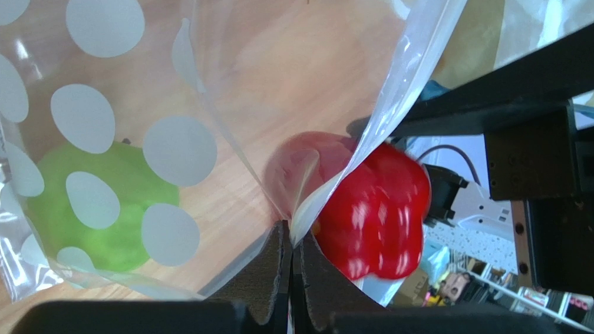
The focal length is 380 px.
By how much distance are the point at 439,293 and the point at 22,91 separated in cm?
428.5

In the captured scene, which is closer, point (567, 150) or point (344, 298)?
point (344, 298)

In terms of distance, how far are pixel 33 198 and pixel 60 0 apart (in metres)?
0.119

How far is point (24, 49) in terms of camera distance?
0.210m

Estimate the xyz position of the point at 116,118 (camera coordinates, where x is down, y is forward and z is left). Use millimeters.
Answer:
(-34, 266, 125)

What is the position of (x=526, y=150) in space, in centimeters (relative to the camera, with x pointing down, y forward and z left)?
(-0.8, 18.2, -10.9)

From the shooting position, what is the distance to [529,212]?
0.186m

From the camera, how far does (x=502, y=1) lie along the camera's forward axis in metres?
0.515

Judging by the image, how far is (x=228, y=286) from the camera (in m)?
0.084

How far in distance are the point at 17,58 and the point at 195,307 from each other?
9.40 inches

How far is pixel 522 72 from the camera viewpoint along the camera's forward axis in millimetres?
150

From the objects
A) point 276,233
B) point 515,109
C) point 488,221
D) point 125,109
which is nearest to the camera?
point 276,233

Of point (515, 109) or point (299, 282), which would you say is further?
point (515, 109)

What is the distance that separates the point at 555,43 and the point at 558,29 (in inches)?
18.05

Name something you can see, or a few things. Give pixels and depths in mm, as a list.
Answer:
- bag (88,98): 247 mm

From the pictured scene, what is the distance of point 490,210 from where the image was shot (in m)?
0.510

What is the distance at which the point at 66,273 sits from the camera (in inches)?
10.45

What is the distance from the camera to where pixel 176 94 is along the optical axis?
11.73 inches
